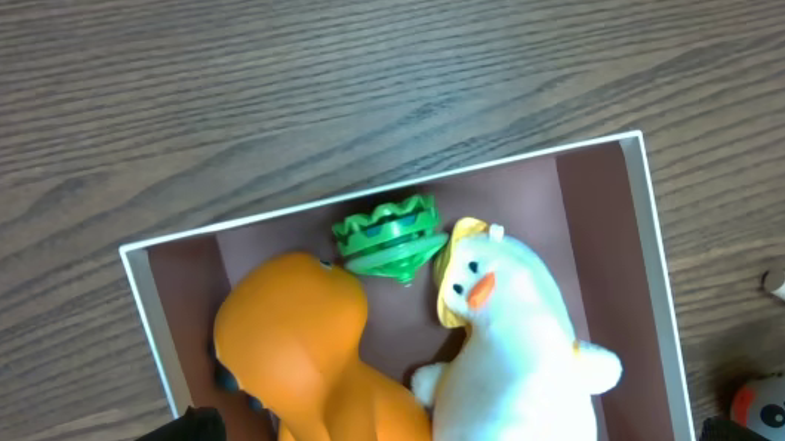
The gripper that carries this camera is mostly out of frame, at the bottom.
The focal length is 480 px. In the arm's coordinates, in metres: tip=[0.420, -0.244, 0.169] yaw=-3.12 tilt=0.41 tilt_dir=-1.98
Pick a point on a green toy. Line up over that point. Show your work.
Green toy: pixel (384, 241)
Spot straight below the gripper: (406, 296)
Error right in the picture ≈ -0.012 m
Error up in the picture ≈ 0.032 m
Picture right, in the arm's axes = (cos(yaw), sin(yaw)) = (cos(-3.12), sin(-3.12)) = (-1.000, -0.022)
Picture up, in the arm's axes = (-sin(yaw), cos(yaw)) = (0.022, -1.000)
Move = error right × picture right + error up × picture up = -0.012 × (-1.000, -0.022) + 0.032 × (0.022, -1.000) = (0.013, -0.032) m
Goal = tip + move = (0.420, -0.244) + (0.013, -0.032) = (0.433, -0.276) m
Distance to move = √(0.013² + (-0.032)²) = 0.035 m
Lined up to begin with (within 0.02 m)? 0.035 ≥ 0.02, so no
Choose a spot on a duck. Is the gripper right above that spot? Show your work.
Duck: pixel (516, 381)
Spot straight below the gripper: (406, 296)
Error right in the picture ≈ 0.042 m
Error up in the picture ≈ -0.026 m
Picture right, in the arm's axes = (cos(yaw), sin(yaw)) = (cos(-3.12), sin(-3.12)) = (-1.000, -0.022)
Picture up, in the arm's axes = (-sin(yaw), cos(yaw)) = (0.022, -1.000)
Move = error right × picture right + error up × picture up = 0.042 × (-1.000, -0.022) + (-0.026) × (0.022, -1.000) = (-0.043, 0.025) m
Goal = tip + move = (0.420, -0.244) + (-0.043, 0.025) = (0.377, -0.219) m
Distance to move = √((-0.043)² + 0.025²) = 0.050 m
Lined up (within 0.02 m)? 0.050 ≥ 0.02, so no
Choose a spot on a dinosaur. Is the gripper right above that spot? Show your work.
Dinosaur: pixel (308, 381)
Spot straight below the gripper: (406, 296)
Error right in the picture ≈ -0.044 m
Error up in the picture ≈ -0.026 m
Picture right, in the arm's axes = (cos(yaw), sin(yaw)) = (cos(-3.12), sin(-3.12)) = (-1.000, -0.022)
Picture up, in the arm's axes = (-sin(yaw), cos(yaw)) = (0.022, -1.000)
Move = error right × picture right + error up × picture up = -0.044 × (-1.000, -0.022) + (-0.026) × (0.022, -1.000) = (0.043, 0.027) m
Goal = tip + move = (0.420, -0.244) + (0.043, 0.027) = (0.463, -0.217) m
Distance to move = √(0.043² + 0.027²) = 0.051 m
Lined up (within 0.02 m)? 0.051 ≥ 0.02, so no
